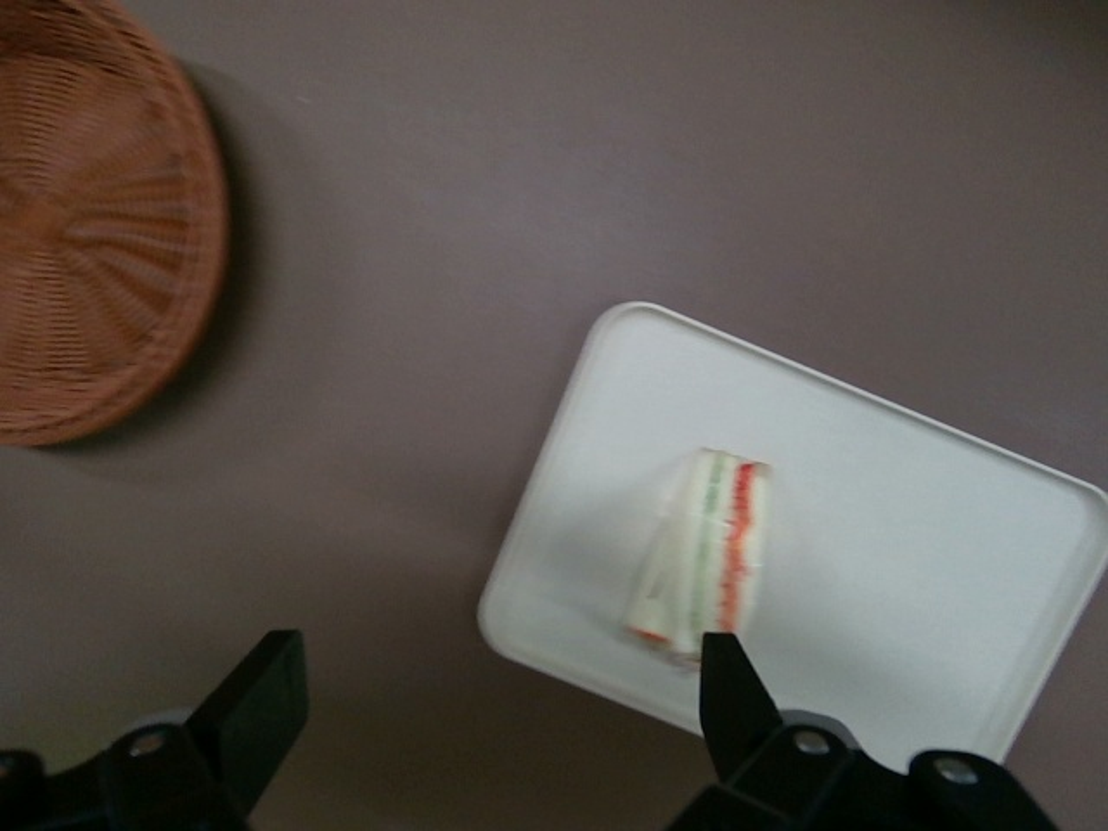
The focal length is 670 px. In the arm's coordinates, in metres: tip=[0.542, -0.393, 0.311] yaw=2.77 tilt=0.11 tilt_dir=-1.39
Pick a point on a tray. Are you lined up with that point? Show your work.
Tray: at (901, 520)
Where the gripper would land: (563, 466)
Error right in the image ≈ 0.229 m
Error up in the image ≈ -0.039 m
Image right, in the arm's axes = (cos(yaw), sin(yaw)) = (cos(2.77), sin(2.77)) = (-0.932, 0.363)
Image up, in the arm's axes = (-sin(yaw), cos(yaw)) = (-0.363, -0.932)
Move = error right × image right + error up × image up = 0.229 × (-0.932, 0.363) + (-0.039) × (-0.363, -0.932) = (-0.199, 0.119) m
New position = tip + move = (0.542, -0.393) + (-0.199, 0.119) = (0.343, -0.274) m
Length of the move = √((-0.199)² + 0.119²) = 0.232 m
Lined up (within 0.02 m)? 0.232 ≥ 0.02, so no
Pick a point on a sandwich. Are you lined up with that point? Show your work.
Sandwich: at (702, 558)
Where the gripper would land: (563, 466)
Error right in the image ≈ 0.095 m
Error up in the image ≈ -0.064 m
Image right, in the arm's axes = (cos(yaw), sin(yaw)) = (cos(2.77), sin(2.77)) = (-0.932, 0.363)
Image up, in the arm's axes = (-sin(yaw), cos(yaw)) = (-0.363, -0.932)
Move = error right × image right + error up × image up = 0.095 × (-0.932, 0.363) + (-0.064) × (-0.363, -0.932) = (-0.065, 0.094) m
New position = tip + move = (0.542, -0.393) + (-0.065, 0.094) = (0.477, -0.299) m
Length of the move = √((-0.065)² + 0.094²) = 0.114 m
Lined up (within 0.02 m)? 0.114 ≥ 0.02, so no
